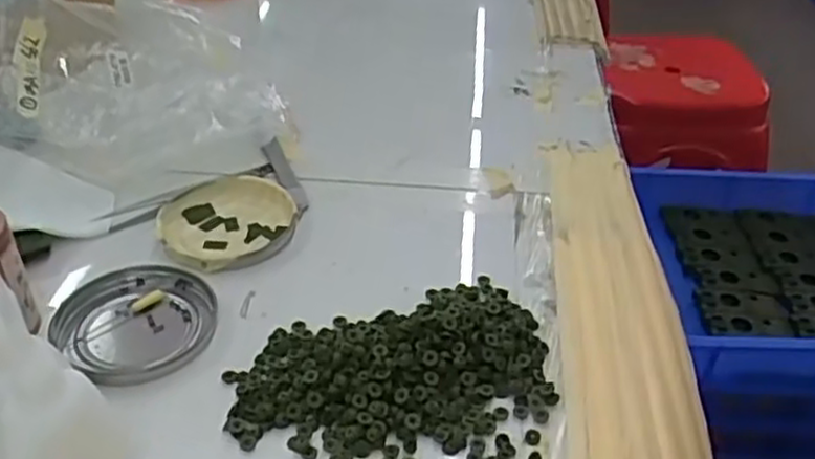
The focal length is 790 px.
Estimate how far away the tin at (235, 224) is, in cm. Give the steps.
Opposite edges: (163, 248), (293, 198)
Physical size ≈ 8.3 cm
Size in the image = √((293 - 163)² + (248 - 198)²) = 139 px
Distance from the camera = focal length · physical size / size in the image = 790 · 8.3 / 139 = 47.2 cm
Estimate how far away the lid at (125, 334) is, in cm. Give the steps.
Opposite edges: (48, 325), (216, 325)
Physical size ≈ 8.6 cm
Size in the image = 216 - 48 = 168 px
Distance from the camera = focal length · physical size / size in the image = 790 · 8.6 / 168 = 40.4 cm
